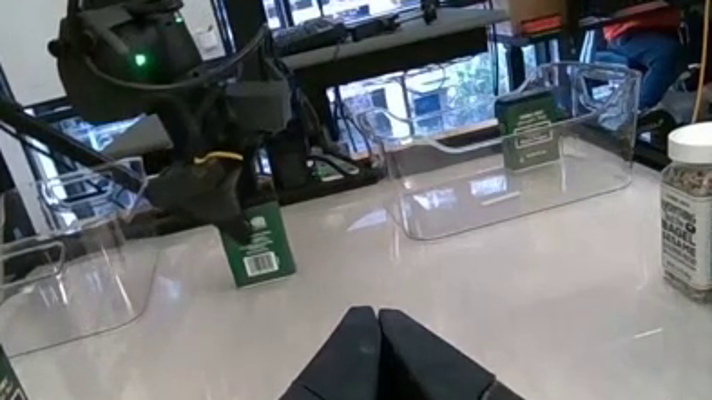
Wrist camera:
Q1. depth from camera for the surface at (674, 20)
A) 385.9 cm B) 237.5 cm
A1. B)

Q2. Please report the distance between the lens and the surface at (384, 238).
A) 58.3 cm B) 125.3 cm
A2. A)

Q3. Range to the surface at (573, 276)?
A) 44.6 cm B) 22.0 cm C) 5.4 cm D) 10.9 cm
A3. A)

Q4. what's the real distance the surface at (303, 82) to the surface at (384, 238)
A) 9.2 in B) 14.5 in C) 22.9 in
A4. C)

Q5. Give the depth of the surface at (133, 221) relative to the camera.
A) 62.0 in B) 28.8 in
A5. B)

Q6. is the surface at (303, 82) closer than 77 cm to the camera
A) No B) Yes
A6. A)

